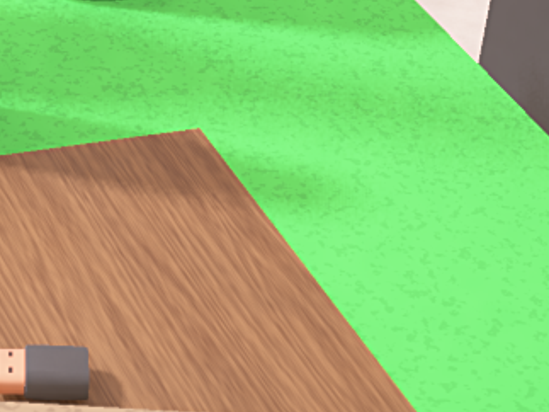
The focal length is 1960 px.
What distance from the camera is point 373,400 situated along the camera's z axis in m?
0.655

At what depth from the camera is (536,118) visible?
1222 mm

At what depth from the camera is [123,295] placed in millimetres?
689

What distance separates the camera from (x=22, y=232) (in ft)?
2.346
